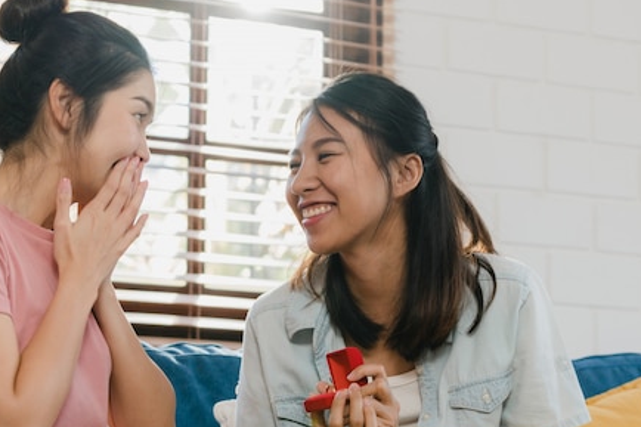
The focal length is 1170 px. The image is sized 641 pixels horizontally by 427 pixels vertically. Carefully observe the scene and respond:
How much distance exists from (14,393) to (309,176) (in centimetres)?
75

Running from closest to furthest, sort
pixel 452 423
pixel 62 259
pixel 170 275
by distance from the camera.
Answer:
pixel 62 259 → pixel 452 423 → pixel 170 275

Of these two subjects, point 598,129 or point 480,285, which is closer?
point 480,285

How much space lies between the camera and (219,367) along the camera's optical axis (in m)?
2.05

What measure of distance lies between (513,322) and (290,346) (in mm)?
351

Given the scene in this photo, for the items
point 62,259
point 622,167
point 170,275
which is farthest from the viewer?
point 622,167

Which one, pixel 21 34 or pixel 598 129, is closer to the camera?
pixel 21 34

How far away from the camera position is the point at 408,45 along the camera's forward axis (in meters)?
2.76

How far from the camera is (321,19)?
2743 millimetres

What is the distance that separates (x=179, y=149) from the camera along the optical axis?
2.54 meters

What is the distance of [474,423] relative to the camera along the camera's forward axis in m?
1.77

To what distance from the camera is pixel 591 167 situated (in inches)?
114

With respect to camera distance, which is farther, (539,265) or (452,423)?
(539,265)

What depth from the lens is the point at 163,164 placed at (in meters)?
2.57

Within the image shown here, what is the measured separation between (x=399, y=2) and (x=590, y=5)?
1.72 feet

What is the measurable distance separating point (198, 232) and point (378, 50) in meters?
0.61

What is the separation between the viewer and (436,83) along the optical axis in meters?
2.77

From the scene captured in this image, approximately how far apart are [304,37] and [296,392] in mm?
1144

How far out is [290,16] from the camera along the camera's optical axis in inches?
108

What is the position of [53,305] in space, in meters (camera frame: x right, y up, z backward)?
(-0.29, -0.10, -1.29)

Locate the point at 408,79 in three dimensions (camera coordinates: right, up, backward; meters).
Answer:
(0.20, 0.31, -2.74)

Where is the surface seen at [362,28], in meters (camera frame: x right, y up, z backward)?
(0.10, 0.43, -2.76)

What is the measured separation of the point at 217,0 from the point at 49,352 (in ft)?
5.17
